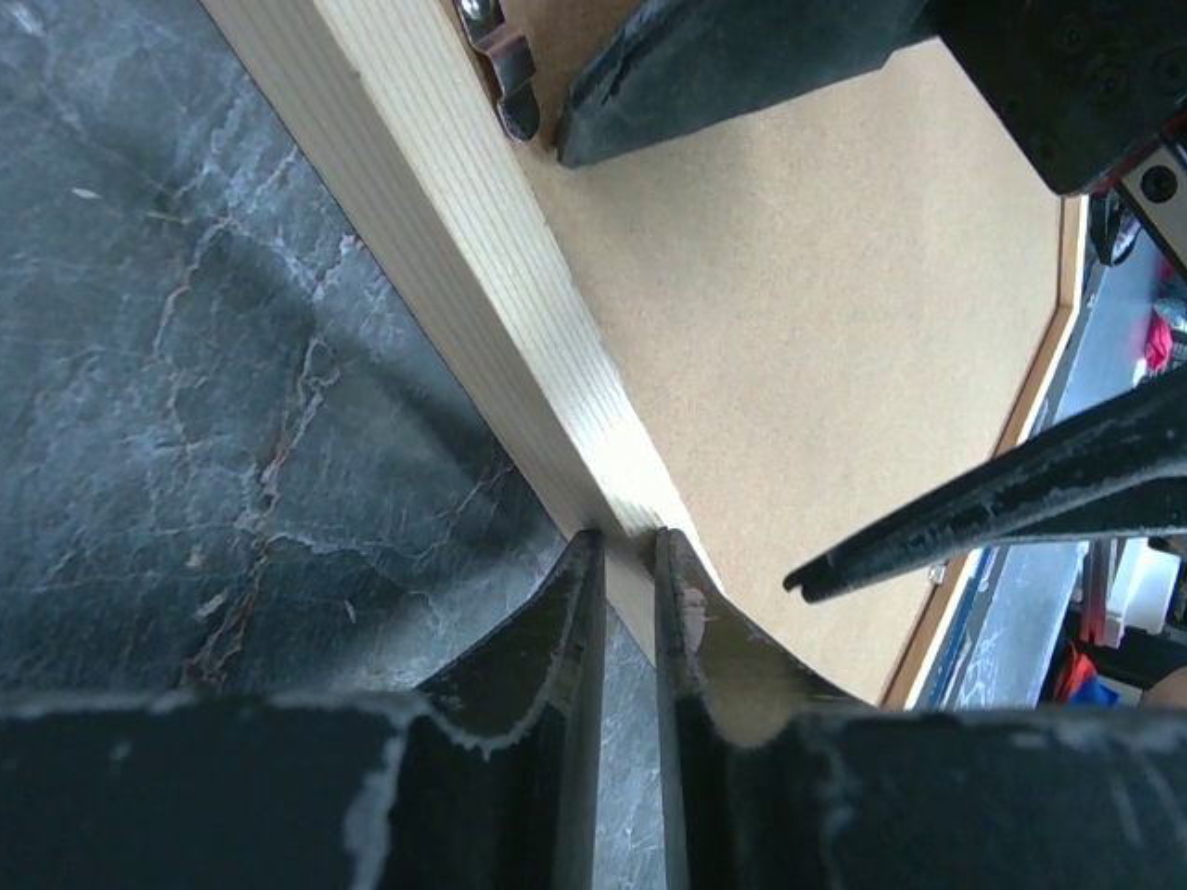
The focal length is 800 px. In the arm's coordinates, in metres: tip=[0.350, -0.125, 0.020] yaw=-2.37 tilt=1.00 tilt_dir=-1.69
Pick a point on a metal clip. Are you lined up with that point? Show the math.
Metal clip: pixel (512, 78)
Spot straight below the gripper: (576, 529)
Gap right in the image: about -0.023 m
Gap up in the image: about 0.078 m
Image right, in the arm's axes = (cos(yaw), sin(yaw)) = (cos(-2.37), sin(-2.37)) = (-0.717, -0.697)
Image up, in the arm's axes = (-sin(yaw), cos(yaw)) = (0.697, -0.717)
Move = gap right * image right + gap up * image up = -0.023 * (-0.717, -0.697) + 0.078 * (0.697, -0.717) = (0.071, -0.040) m
Target = tip + move = (0.350, -0.125) + (0.071, -0.040) = (0.421, -0.165) m
Length of the move = sqrt(0.071^2 + (-0.040)^2) = 0.081 m
Lined up (within 0.02 m)? 0.081 >= 0.02, so no
